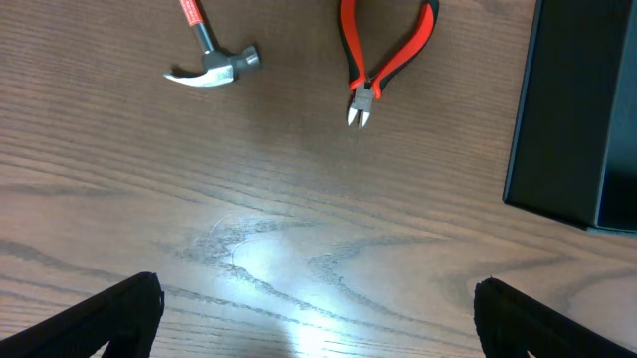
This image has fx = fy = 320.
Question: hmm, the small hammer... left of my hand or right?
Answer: left

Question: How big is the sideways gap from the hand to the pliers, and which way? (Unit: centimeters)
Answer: right 3.5

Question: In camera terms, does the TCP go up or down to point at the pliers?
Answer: up

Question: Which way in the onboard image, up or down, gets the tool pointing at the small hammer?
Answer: up

